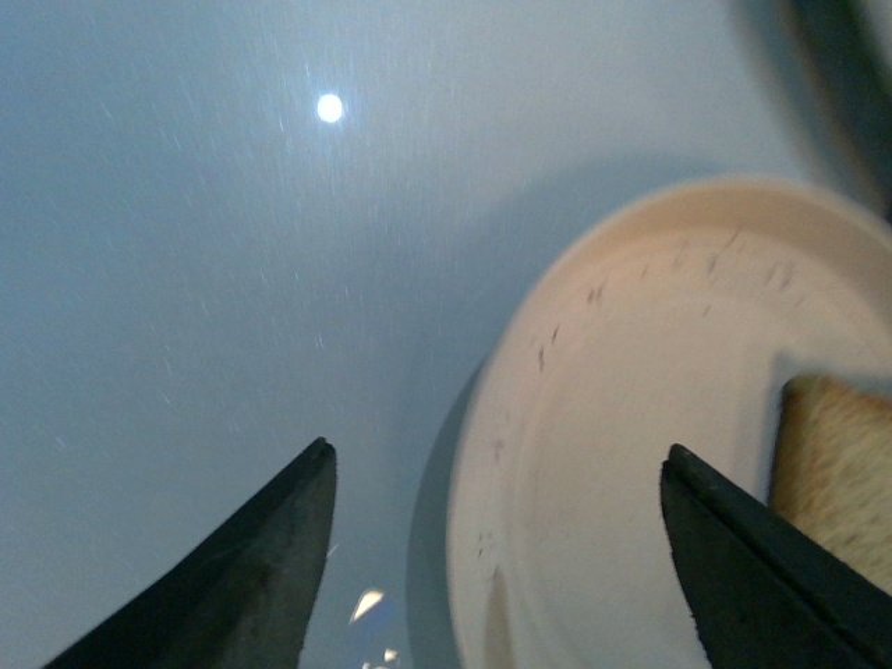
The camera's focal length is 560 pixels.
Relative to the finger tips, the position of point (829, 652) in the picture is lower.
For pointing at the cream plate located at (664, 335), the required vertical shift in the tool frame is down.
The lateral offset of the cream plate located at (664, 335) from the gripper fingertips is 7 cm to the right.
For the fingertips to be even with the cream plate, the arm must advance 9 cm.
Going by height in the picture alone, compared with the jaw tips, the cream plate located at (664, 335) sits higher.
